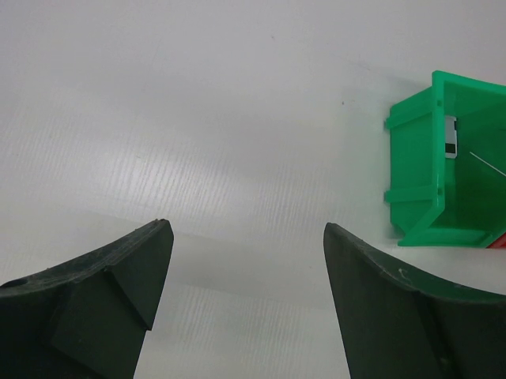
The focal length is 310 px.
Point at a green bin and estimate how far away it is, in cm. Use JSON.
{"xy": [457, 208], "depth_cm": 38.9}
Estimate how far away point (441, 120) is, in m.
0.302
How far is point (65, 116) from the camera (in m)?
0.282
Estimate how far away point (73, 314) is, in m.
0.071
